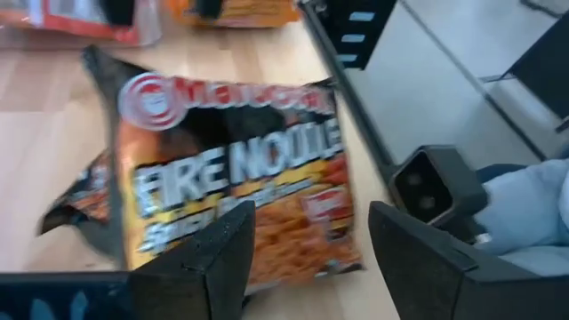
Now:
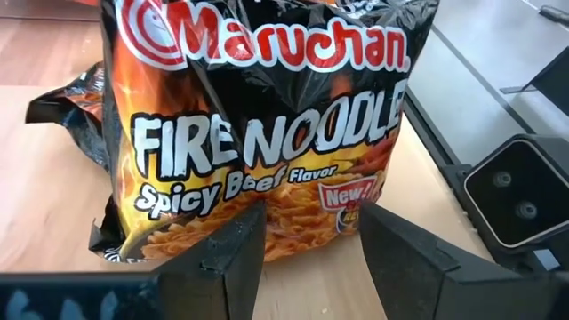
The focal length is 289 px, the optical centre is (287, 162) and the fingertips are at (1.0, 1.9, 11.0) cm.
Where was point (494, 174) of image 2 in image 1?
[410, 176]
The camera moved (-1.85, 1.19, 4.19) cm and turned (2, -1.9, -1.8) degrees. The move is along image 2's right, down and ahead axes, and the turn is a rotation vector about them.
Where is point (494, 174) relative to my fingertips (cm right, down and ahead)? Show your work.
Same point in image 1: (410, 176)
Lens distortion: small
Corrected for the turn = (410, 176) rotated by (-2, 1.9, 1.8) degrees = (421, 190)
Shift in x = 421 - 494 = -73 px
Pixels from centre = 421 - 287 = 134 px
Depth = (focal length · move right - pixels from centre · move ahead) / shift = (289 · (-1.85) - 134 · 4.19) / (-73) = (-534.65 - 561.46) / (-73) = -1096.11 / (-73) = 15.0 cm
Right of the camera ≈ 10.9 cm
Down from the camera ≈ 0.6 cm
From the fingertips = (right, down, depth) - fingertips = (10.9, 0.6, 15.0) - (1.0, 1.9, 11.0) = (9.9, -1.3, 4.0) cm
If I closed now, would that point be between the fingertips? no
